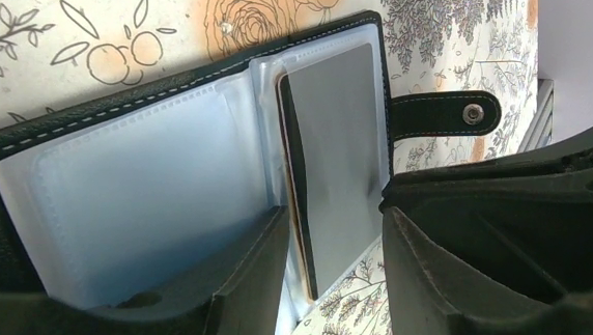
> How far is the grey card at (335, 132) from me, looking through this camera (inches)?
approximately 6.4 inches
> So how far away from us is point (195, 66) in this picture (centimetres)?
approximately 12.2 centimetres
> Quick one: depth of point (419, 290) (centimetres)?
approximately 7.9 centimetres
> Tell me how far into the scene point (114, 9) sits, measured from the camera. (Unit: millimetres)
approximately 104 millimetres
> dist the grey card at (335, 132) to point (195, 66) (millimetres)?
approximately 59 millimetres
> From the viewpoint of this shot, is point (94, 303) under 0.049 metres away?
no
